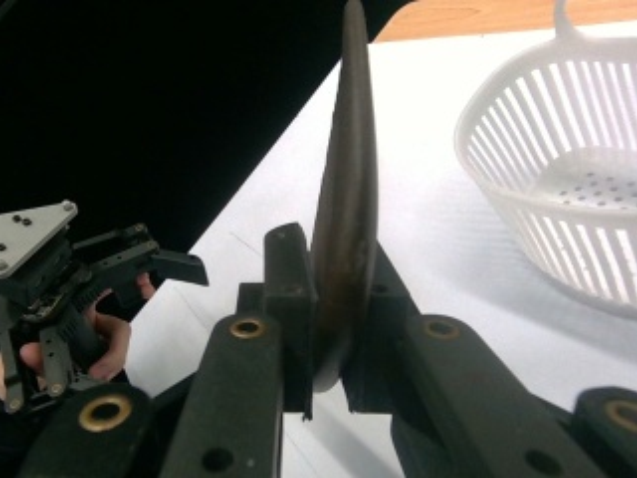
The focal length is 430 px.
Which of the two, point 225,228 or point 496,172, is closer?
point 496,172

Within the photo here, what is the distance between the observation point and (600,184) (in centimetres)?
27.9

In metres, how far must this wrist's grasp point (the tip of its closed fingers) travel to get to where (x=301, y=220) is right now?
0.331

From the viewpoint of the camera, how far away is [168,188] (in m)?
1.111

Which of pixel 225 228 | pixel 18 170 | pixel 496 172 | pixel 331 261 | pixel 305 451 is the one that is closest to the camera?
pixel 331 261

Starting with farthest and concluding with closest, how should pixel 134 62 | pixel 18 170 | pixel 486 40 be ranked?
1. pixel 134 62
2. pixel 18 170
3. pixel 486 40

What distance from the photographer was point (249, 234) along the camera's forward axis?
48.2 cm

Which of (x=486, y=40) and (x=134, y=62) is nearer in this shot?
(x=486, y=40)

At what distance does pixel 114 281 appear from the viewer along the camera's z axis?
0.289 meters

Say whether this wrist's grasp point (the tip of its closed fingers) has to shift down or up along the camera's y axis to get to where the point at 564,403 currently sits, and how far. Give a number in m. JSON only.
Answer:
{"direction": "down", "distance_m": 0.076}

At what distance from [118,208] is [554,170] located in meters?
1.007

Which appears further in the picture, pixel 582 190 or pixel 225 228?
pixel 225 228

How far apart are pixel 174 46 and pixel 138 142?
0.246 meters

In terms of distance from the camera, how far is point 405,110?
438mm

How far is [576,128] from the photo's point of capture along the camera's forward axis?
0.902 feet

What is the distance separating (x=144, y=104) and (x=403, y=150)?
32.37 inches

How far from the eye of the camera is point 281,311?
7.7 cm

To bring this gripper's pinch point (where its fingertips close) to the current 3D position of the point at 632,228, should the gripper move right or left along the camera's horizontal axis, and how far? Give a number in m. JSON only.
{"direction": "right", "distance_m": 0.119}

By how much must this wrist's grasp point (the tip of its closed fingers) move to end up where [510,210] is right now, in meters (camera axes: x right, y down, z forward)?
(0.093, -0.020, 0.103)

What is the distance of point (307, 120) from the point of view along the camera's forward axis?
541 mm

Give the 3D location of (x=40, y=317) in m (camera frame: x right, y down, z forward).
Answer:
(-0.173, 0.049, 0.252)

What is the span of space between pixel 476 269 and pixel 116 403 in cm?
27.6

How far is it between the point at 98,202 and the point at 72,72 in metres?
0.302

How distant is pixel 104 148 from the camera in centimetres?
99.2

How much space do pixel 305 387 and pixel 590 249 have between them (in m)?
0.178

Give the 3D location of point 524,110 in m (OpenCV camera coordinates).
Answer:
(0.120, -0.075, 0.266)

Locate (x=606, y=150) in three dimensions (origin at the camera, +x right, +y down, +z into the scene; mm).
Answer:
(173, -54, 279)
